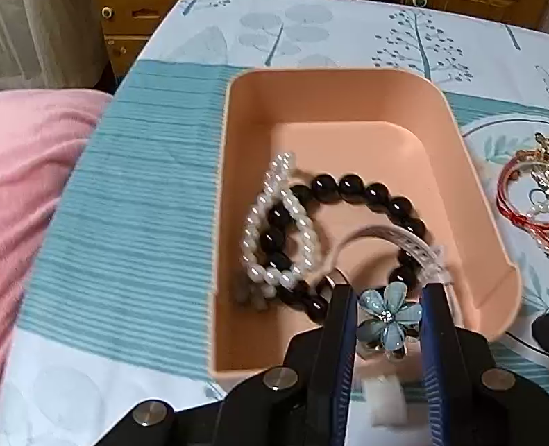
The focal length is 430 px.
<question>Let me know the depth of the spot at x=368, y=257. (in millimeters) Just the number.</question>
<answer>224</answer>
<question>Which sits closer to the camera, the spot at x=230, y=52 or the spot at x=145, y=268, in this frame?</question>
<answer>spot at x=145, y=268</answer>
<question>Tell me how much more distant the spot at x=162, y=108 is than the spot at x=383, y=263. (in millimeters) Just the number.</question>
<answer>77</answer>
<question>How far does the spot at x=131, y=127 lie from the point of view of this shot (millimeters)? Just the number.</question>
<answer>289</answer>
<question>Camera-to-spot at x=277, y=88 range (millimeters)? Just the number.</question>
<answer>257</answer>
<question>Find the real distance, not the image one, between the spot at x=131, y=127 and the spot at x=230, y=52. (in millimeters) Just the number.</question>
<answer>106</answer>
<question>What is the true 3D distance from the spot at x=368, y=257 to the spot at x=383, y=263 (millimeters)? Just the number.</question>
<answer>8</answer>
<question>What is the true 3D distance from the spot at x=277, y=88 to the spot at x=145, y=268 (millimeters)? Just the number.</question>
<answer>133</answer>
